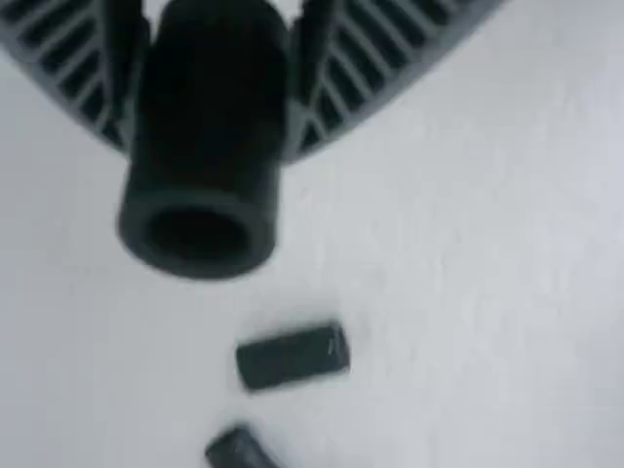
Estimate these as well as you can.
- The surface at (x=287, y=429): how much farther than the surface at (x=202, y=47)?
Options: 18.3 centimeters | 2.3 centimeters | 9.1 centimeters | 4.6 centimeters
- 18.3 centimeters
- Distance of the black sleeve near (x=206, y=157) from the lens?
Options: 1.2 centimeters | 12.7 centimeters | 2.6 centimeters | 5.8 centimeters
- 5.8 centimeters
- what depth is the surface at (x=265, y=234) at
Options: 6.2 centimeters | 4.0 centimeters | 2.6 centimeters
- 6.2 centimeters
- How far is the surface at (x=284, y=447) from where the picture was taken?
Options: 36.9 centimeters | 24.2 centimeters
- 24.2 centimeters
- The surface at (x=75, y=94) — depth?
Options: 54.3 centimeters | 26.2 centimeters | 12.6 centimeters | 6.1 centimeters
- 6.1 centimeters
- I need to know if the surface at (x=374, y=382) is closer than 60 centimeters to the camera.
Options: No | Yes
- Yes
- For this image, determine the depth of the surface at (x=344, y=384).
Options: 25.5 centimeters | 11.8 centimeters
- 25.5 centimeters
